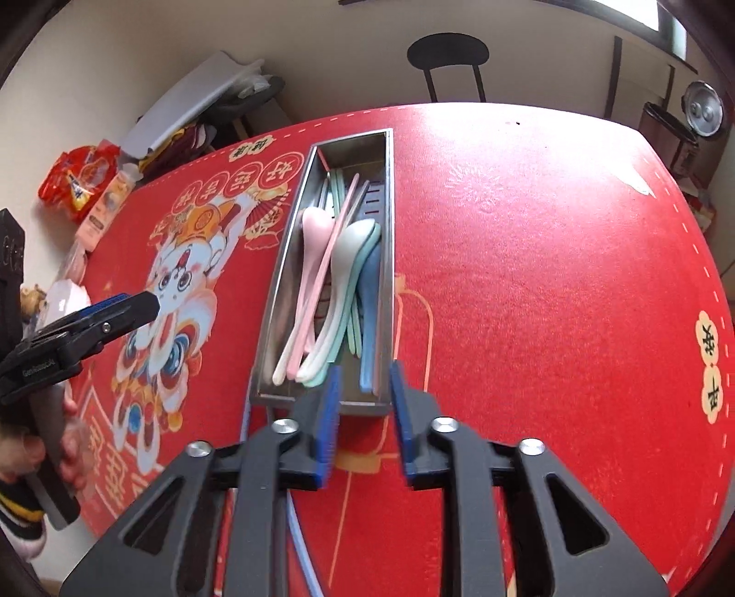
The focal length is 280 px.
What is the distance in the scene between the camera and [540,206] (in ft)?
0.739

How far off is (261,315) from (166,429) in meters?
0.170

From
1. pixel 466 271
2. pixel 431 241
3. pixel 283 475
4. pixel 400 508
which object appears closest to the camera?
pixel 283 475

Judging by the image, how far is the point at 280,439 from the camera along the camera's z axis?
7.1 cm

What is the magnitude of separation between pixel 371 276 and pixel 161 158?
85.6 centimetres

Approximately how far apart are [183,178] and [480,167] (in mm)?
570

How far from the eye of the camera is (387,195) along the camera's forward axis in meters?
0.222

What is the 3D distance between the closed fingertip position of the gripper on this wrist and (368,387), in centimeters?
5.5

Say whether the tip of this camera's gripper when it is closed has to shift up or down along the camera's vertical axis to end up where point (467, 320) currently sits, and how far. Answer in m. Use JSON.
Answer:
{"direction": "up", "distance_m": 0.025}

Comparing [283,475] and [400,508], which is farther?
[400,508]

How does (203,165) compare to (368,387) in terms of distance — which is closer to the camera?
(368,387)

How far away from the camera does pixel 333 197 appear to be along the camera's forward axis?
29.0cm

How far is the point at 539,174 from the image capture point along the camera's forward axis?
24.3 cm

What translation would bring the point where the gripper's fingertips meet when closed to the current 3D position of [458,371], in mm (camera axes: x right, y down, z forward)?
(66, 10, 58)

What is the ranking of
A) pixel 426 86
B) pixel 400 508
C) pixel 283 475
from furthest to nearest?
1. pixel 426 86
2. pixel 400 508
3. pixel 283 475

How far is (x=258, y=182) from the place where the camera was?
0.362 m

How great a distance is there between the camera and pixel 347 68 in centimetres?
81.3

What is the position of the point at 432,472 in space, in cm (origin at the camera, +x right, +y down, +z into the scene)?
(1.8, 4.3, 6.2)

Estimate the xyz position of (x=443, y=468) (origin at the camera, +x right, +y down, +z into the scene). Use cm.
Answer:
(2.1, 4.2, 6.3)

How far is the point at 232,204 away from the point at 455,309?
0.329 metres

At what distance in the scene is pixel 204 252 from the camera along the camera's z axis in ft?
1.070

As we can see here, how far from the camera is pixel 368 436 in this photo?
0.184 m

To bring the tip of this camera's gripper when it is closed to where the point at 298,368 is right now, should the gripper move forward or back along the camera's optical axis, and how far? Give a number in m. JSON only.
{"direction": "forward", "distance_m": 0.061}

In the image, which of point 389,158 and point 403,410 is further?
point 389,158

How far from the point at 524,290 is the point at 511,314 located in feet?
0.082

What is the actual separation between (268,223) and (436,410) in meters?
0.291

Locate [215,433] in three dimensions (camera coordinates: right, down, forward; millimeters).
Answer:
(-133, 116, 213)
